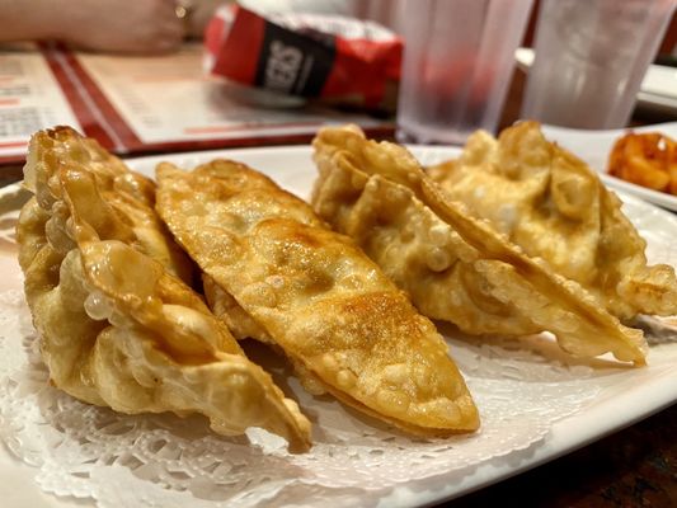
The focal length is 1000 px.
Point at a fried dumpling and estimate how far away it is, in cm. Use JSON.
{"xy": [452, 252], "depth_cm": 22.0}
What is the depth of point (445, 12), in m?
0.325
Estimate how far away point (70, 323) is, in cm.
19.8
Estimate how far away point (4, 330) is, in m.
0.213
